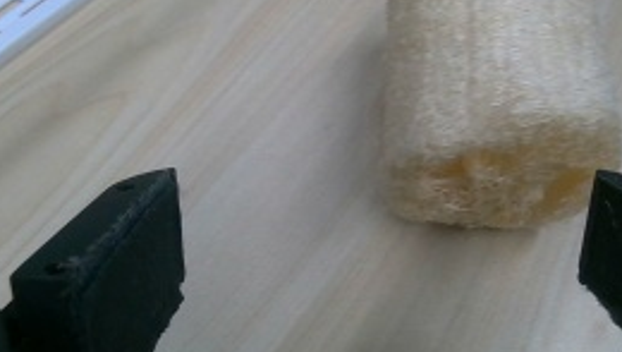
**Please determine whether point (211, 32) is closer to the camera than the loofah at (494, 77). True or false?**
False.

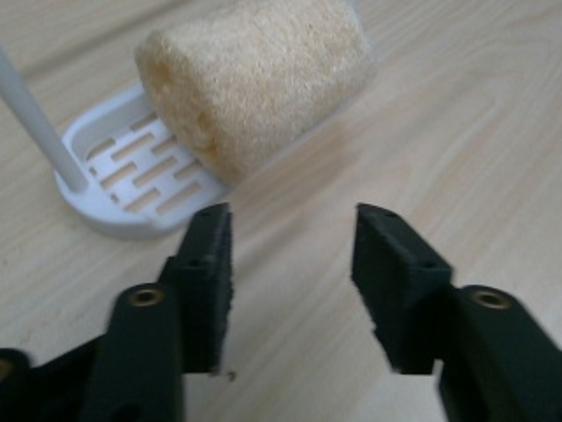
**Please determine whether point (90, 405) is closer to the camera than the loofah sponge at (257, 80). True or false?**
True.

